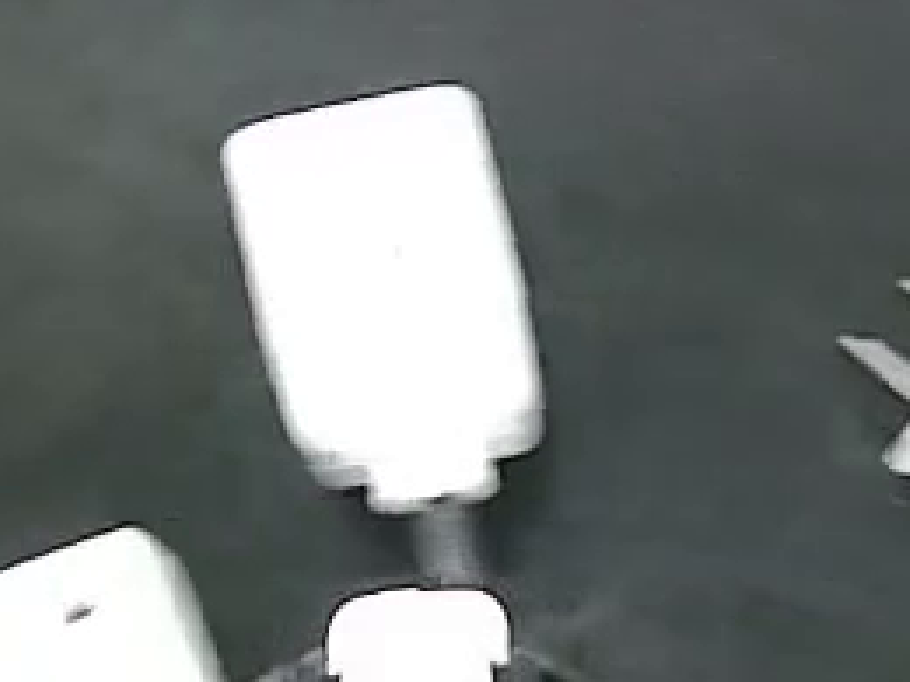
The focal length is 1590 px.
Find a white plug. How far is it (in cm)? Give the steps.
Pixel: (369, 208)
Endpoints: (261, 332), (521, 278)
Span in the image = sqrt((521 - 261)^2 + (332 - 278)^2) = 266 px
Real span: about 3.5 cm
Distance from the camera = focal length * real span / span in the image = 1590 * 3.5 / 266 = 20.9 cm
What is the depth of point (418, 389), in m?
0.204
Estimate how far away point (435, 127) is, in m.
0.216
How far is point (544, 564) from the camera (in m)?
0.214
